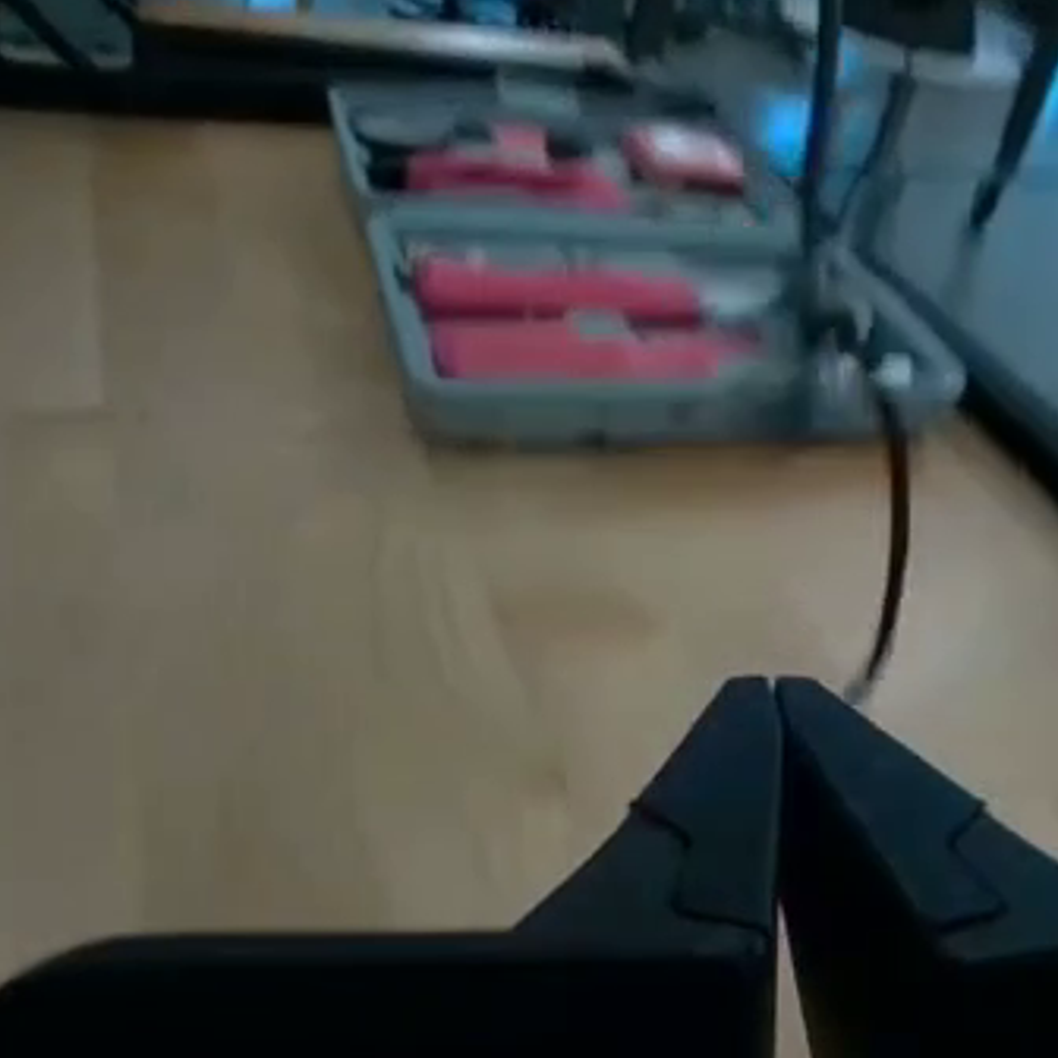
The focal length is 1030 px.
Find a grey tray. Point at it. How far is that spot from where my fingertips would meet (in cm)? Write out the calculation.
Where the fingertips would meet: at (775, 719), depth ≈ 10.9 cm
Grey tray: at (691, 221), depth ≈ 43.9 cm
Ahead = object depth - fingertip depth = 43.9 - 10.9 = 33.0 cm
Right of the fingertips ≈ -0.4 cm
Down from the fingertips ≈ -15.7 cm
Total distance = sqrt(ahead^2 + right^2 + down^2) = sqrt(33.0^2 + (-0.4)^2 + (-15.7)^2) = 36.5 cm
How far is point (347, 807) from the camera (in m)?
0.218
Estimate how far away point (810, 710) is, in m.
0.094
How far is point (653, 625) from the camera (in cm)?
28.1
